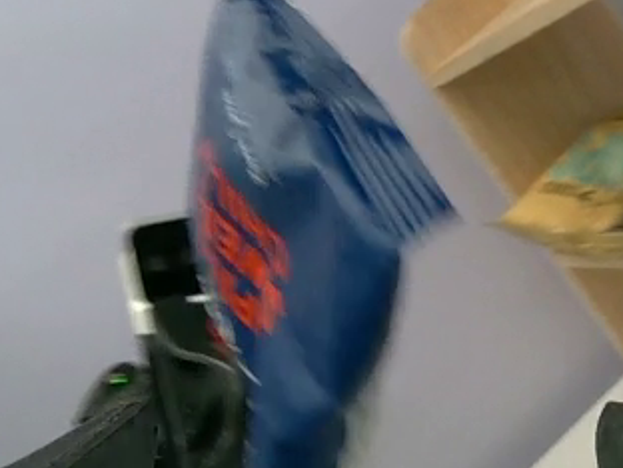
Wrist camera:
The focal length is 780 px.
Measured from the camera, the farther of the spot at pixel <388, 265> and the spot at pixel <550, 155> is the spot at pixel <550, 155>.
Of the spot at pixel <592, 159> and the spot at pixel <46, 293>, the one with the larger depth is the spot at pixel <46, 293>.
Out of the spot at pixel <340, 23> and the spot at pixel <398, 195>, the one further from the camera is the spot at pixel <340, 23>.
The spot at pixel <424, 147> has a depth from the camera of 35.3in.
